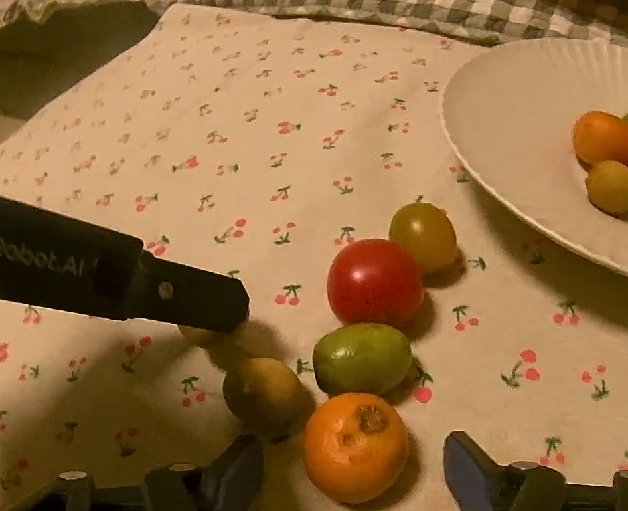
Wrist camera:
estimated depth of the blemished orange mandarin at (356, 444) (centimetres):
14.0
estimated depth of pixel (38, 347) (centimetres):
22.1
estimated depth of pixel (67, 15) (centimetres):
66.6
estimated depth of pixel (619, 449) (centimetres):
14.2
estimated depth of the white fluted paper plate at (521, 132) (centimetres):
24.6
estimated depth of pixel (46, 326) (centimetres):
23.0
